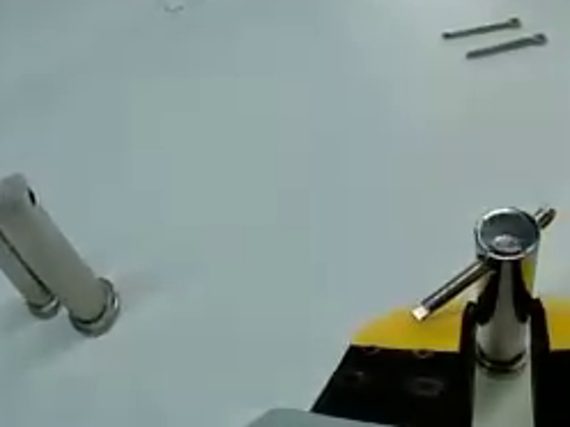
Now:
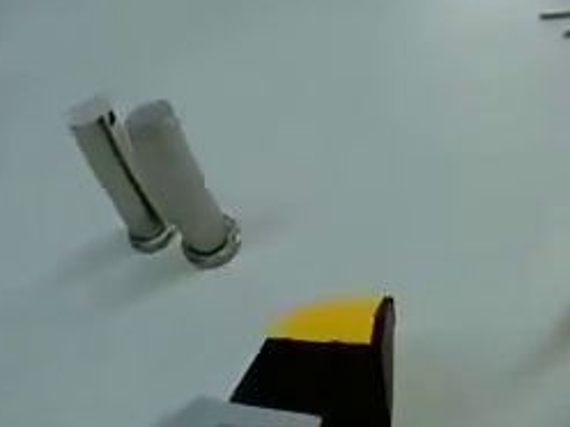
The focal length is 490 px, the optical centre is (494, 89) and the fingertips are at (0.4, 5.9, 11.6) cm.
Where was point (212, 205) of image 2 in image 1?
[87, 273]
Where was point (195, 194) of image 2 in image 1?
[68, 264]
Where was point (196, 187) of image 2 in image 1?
[68, 257]
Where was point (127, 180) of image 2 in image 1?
[10, 251]
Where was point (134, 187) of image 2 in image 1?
[17, 257]
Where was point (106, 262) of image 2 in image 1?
[8, 329]
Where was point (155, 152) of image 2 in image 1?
[23, 226]
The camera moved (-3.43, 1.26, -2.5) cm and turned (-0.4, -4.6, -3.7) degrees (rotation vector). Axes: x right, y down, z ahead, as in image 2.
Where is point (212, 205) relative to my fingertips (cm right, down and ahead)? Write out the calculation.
Match in image 1: (87, 273)
Lens distortion: too large to triangulate
Estimated depth ≈ 15.5 cm
Right of the camera ≈ -10.4 cm
Down from the camera ≈ 4.3 cm
From the fingertips = (right, down, depth) − fingertips = (-10.4, 4.3, 15.5) − (0.4, 5.9, 11.6) = (-10.8, -1.6, 3.9) cm
Between the fingers? no
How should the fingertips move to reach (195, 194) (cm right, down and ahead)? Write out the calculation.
Match in image 1: (68, 264)
Lens distortion: too large to triangulate
Estimated depth ≈ 14.5 cm
Right of the camera ≈ -10.5 cm
Down from the camera ≈ 3.7 cm
From the fingertips = (right, down, depth) − fingertips = (-10.5, 3.7, 14.5) − (0.4, 5.9, 11.6) = (-10.9, -2.2, 2.9) cm
Between the fingers? no
